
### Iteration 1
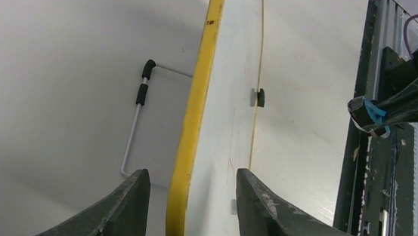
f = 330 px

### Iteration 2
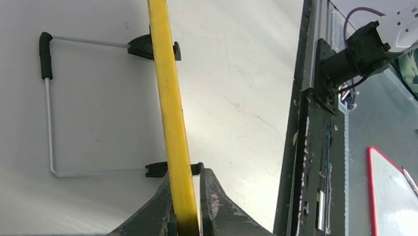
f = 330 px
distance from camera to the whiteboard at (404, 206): 72.7 centimetres
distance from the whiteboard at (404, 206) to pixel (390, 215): 8.3 centimetres
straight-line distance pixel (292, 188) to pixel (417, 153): 59.1 centimetres
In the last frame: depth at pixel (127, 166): 34.2 centimetres
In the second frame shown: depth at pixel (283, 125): 55.6 centimetres
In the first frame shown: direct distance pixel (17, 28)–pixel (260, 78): 32.6 centimetres
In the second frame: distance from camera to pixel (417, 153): 90.6 centimetres
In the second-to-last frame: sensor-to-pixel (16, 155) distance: 29.9 centimetres
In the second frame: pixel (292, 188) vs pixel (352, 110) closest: pixel (292, 188)
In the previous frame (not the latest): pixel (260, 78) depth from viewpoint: 50.3 centimetres
